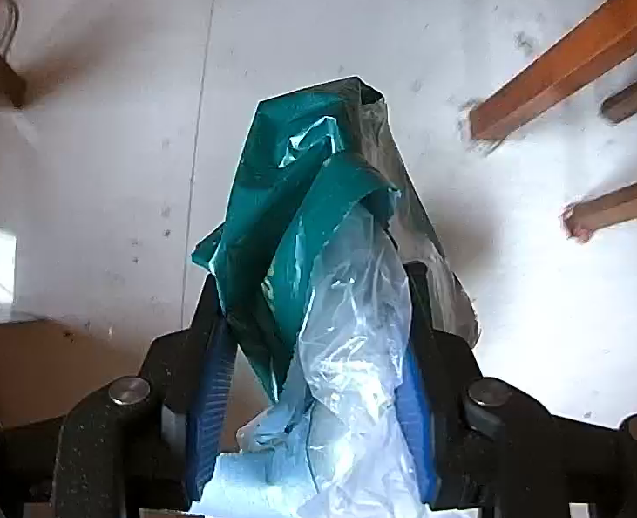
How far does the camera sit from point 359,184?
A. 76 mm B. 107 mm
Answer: B
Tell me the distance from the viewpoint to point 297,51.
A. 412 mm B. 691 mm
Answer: B
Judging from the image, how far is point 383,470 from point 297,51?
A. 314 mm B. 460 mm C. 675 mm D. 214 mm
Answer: C
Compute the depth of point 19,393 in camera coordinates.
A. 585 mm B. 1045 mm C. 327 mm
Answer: A
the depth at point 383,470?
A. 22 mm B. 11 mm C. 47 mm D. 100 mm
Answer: D
